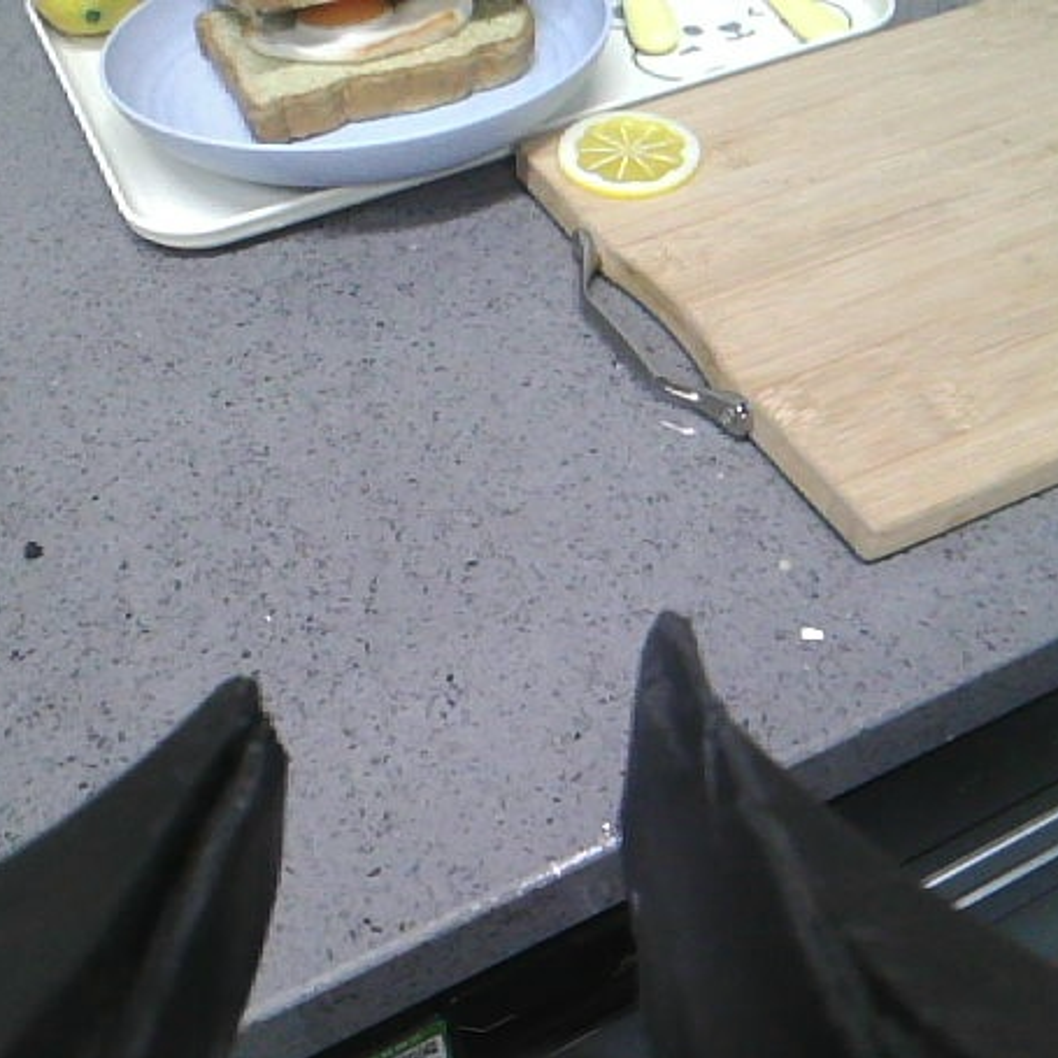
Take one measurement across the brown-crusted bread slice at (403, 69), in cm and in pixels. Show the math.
True size ≈ 13.4 cm
Opposite edges: (221, 76), (525, 65)
Size in the image = √((525 - 221)² + (76 - 65)²) = 304 px
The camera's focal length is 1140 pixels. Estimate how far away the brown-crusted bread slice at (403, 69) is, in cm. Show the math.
Distance from the camera = focal length × true size / size in the image = 1140 × 13.4 / 304 = 50.2 cm
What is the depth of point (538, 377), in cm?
40.5
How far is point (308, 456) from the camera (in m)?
0.385
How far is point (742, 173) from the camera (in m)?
0.452
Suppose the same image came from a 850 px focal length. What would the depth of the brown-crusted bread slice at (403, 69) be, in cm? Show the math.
Distance from the camera = focal length × true size / size in the image = 850 × 13.4 / 304 = 37.5 cm
